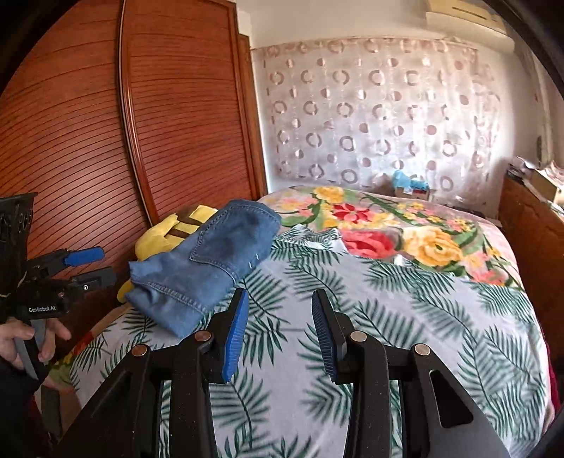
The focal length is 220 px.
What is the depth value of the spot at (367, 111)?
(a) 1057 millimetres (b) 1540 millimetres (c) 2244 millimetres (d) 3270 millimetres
(b)

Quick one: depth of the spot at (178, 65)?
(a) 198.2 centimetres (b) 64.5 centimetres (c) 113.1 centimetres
(b)

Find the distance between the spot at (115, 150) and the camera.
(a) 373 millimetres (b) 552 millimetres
(b)

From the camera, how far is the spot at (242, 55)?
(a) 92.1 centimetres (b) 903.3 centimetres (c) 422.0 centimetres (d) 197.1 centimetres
(a)

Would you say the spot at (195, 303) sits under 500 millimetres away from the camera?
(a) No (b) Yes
(b)

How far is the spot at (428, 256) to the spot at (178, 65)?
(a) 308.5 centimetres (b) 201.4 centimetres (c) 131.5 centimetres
(c)

